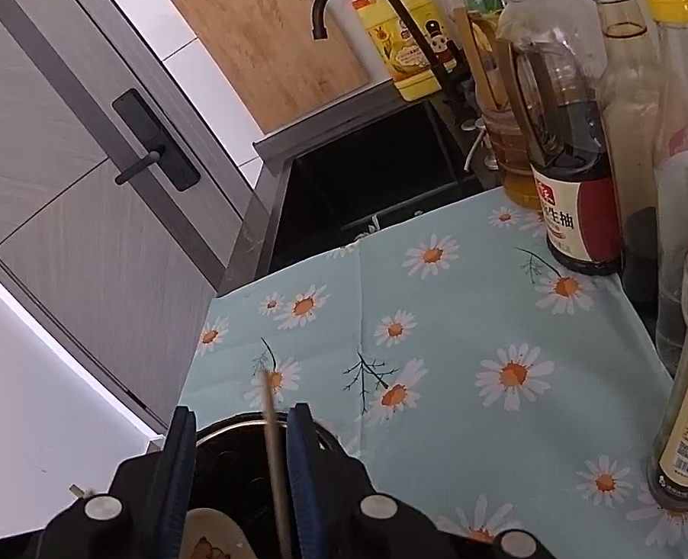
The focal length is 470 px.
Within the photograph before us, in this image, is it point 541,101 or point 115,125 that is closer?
point 541,101

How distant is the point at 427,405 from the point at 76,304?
132.5 cm

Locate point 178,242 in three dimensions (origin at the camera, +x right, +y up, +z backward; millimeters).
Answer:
(-432, 102, -1179)

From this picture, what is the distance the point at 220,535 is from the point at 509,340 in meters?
0.274

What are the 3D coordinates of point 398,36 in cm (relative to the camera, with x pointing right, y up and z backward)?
(12.2, 45.0, -79.0)

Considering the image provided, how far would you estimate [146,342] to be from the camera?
1412 millimetres

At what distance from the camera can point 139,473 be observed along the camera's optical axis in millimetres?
85

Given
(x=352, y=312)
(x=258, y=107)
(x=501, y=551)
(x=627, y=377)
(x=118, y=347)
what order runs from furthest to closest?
(x=118, y=347), (x=258, y=107), (x=352, y=312), (x=627, y=377), (x=501, y=551)

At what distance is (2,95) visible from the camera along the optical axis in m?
0.885

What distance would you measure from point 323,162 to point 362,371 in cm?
60.7

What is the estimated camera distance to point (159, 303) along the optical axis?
131.1 centimetres

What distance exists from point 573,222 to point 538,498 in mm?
207

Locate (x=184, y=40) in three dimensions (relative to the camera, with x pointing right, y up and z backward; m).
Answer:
(-0.304, 0.507, -0.846)

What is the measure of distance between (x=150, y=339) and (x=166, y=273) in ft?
0.972

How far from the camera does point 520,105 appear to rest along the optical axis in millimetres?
308

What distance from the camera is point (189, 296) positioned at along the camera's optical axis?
1.297m

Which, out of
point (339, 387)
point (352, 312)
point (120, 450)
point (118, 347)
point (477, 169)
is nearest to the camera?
point (339, 387)

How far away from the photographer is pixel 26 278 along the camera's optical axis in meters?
1.246

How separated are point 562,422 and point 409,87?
73.6 cm

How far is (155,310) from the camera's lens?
1.329m

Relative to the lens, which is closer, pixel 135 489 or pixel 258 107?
pixel 135 489

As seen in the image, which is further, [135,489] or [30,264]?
[30,264]

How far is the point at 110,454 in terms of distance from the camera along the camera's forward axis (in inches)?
59.40
